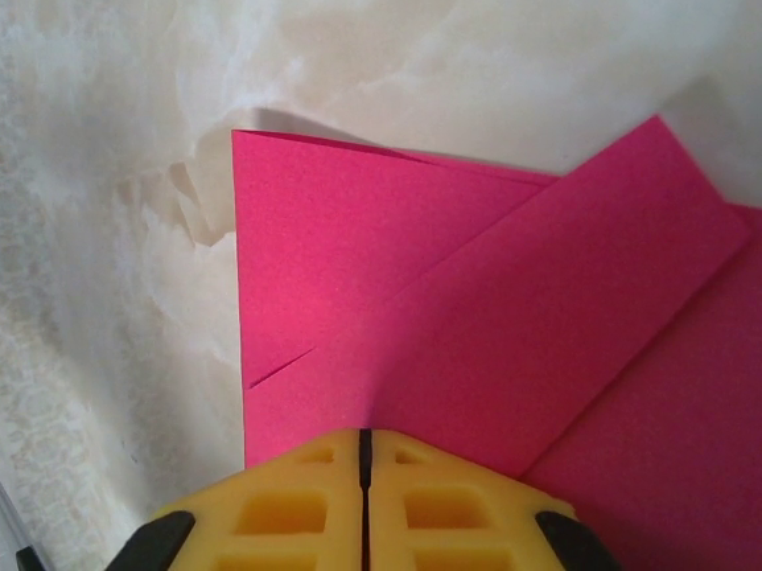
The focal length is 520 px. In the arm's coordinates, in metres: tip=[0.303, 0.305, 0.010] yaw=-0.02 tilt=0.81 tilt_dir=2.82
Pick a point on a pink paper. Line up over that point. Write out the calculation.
Pink paper: pixel (478, 362)
Spot straight below the gripper: (378, 450)
Error right in the image ≈ 0.020 m
Error up in the image ≈ 0.023 m
Image right, in the arm's axes = (cos(yaw), sin(yaw)) = (cos(-0.02), sin(-0.02)) = (1.000, -0.020)
Image up, in the arm's axes = (-sin(yaw), cos(yaw)) = (0.020, 1.000)
Move = error right × image right + error up × image up = 0.020 × (1.000, -0.020) + 0.023 × (0.020, 1.000) = (0.020, 0.023) m
Target = tip + move = (0.303, 0.305) + (0.020, 0.023) = (0.323, 0.328) m
Length of the move = √(0.020² + 0.023²) = 0.030 m
Lined up before moving (within 0.02 m)? 0.030 ≥ 0.02, so no
